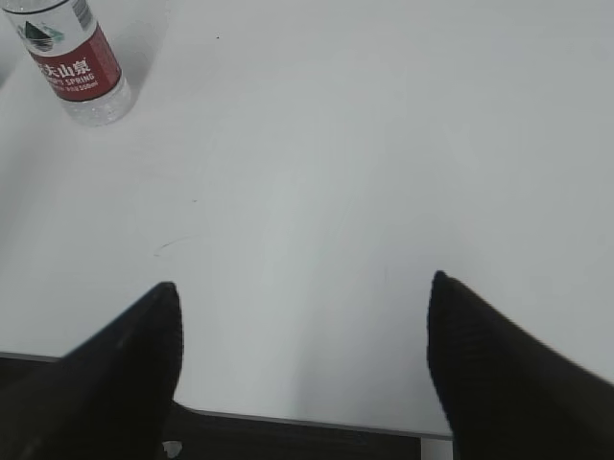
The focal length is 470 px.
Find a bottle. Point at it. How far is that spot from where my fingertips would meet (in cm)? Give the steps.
Where the fingertips would meet: pixel (304, 311), depth ≈ 12.1 cm
Bottle: pixel (72, 62), depth ≈ 40.2 cm
Forward = object depth - fingertip depth = 40.2 - 12.1 = 28.1 cm
Right of the fingertips ≈ -20.0 cm
Down from the fingertips ≈ -15.3 cm
Distance = sqrt(forward^2 + right^2 + down^2) = sqrt(28.1^2 + (-20.0)^2 + (-15.3)^2) = 37.7 cm
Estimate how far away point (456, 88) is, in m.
0.465
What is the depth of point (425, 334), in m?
0.330
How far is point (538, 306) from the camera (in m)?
0.337
